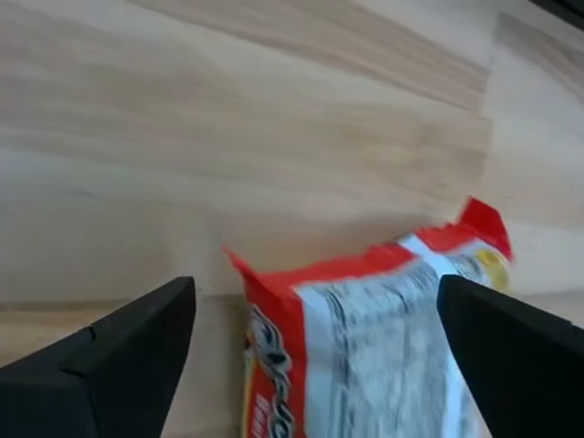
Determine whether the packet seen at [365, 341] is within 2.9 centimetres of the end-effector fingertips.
Yes
